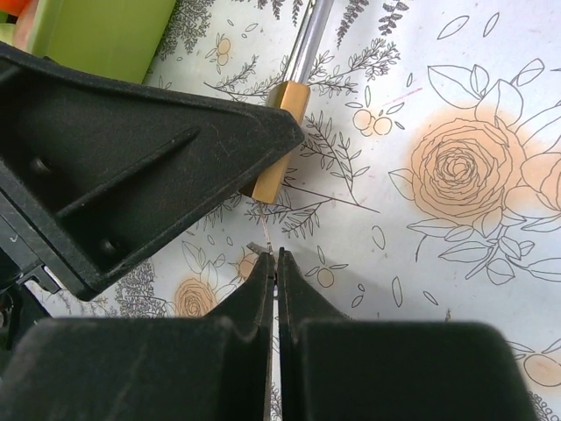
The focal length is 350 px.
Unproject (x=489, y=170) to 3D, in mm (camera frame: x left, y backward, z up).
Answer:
(-79, -130, 17)

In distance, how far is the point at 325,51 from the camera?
16.9cm

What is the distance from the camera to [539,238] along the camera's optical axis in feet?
0.397

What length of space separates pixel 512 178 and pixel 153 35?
0.731 feet

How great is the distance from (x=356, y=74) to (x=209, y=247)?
5.05 inches

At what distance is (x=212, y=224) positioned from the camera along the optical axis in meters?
0.212

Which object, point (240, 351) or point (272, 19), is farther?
point (272, 19)

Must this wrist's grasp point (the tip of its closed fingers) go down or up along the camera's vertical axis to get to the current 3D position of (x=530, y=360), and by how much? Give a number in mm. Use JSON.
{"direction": "down", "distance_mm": 33}

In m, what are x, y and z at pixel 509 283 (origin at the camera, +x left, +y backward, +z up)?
(-0.085, -0.126, -0.026)

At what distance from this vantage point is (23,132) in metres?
0.100

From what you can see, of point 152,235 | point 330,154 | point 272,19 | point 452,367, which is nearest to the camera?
point 452,367

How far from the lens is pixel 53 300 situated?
1.099 feet

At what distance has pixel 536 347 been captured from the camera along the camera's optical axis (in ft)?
0.398

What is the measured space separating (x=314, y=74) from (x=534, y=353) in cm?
15.0

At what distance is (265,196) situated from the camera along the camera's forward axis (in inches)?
4.95

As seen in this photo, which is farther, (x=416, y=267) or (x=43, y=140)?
(x=416, y=267)

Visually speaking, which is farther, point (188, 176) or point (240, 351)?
point (188, 176)

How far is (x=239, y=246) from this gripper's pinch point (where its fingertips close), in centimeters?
5.5

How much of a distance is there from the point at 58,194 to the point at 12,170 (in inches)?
0.50

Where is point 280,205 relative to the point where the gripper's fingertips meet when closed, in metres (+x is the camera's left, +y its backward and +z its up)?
(-0.001, -0.035, 0.024)

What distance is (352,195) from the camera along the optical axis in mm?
161

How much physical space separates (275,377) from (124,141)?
83 mm

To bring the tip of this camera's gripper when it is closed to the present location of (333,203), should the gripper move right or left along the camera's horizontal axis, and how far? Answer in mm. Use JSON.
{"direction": "right", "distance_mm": 27}

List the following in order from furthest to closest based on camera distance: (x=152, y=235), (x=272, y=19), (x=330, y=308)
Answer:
(x=272, y=19), (x=152, y=235), (x=330, y=308)

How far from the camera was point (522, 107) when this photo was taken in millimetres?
124

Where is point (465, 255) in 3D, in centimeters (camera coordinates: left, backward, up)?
(-7.3, -13.4, -1.6)

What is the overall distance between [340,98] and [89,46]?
0.147 metres
